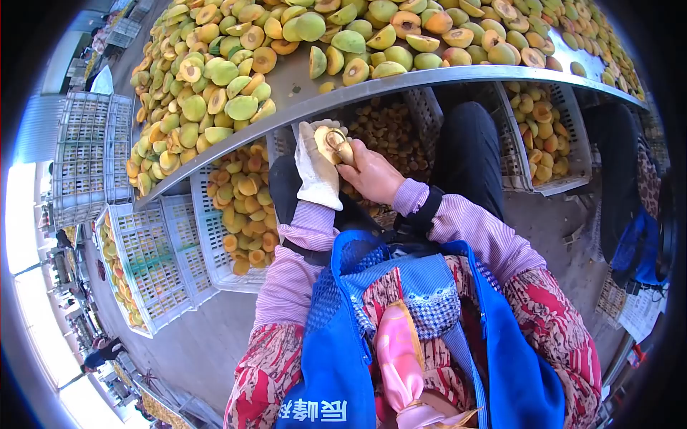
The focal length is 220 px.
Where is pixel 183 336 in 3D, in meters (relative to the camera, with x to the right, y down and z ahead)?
(-1.336, 0.969, 1.313)

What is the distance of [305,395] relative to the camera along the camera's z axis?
0.437 feet

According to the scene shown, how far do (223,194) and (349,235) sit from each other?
0.552 m

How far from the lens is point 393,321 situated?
17.2 cm

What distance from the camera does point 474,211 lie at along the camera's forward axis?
25.0 cm

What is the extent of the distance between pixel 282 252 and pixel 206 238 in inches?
20.62

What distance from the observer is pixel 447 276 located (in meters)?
0.195

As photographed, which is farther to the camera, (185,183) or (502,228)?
(185,183)

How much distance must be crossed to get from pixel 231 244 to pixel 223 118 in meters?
0.510

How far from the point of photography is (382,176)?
284mm

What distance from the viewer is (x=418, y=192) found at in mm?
266

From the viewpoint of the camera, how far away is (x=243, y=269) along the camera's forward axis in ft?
2.486

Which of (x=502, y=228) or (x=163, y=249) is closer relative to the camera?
(x=502, y=228)

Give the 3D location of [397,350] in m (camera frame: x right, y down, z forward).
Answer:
(0.048, 0.109, 0.159)

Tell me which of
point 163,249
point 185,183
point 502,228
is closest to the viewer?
point 502,228

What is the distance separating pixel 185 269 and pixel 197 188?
1.204 feet

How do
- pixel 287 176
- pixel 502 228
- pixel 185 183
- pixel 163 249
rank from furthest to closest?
pixel 185 183
pixel 163 249
pixel 287 176
pixel 502 228

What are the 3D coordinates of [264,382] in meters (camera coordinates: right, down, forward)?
(-0.071, 0.147, 0.153)

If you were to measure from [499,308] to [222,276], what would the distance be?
2.717 ft

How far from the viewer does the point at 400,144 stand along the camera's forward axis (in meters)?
0.696

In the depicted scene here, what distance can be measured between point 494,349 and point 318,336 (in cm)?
16.4

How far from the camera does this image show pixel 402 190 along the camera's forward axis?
10.76 inches

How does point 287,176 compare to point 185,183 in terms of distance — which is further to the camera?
point 185,183
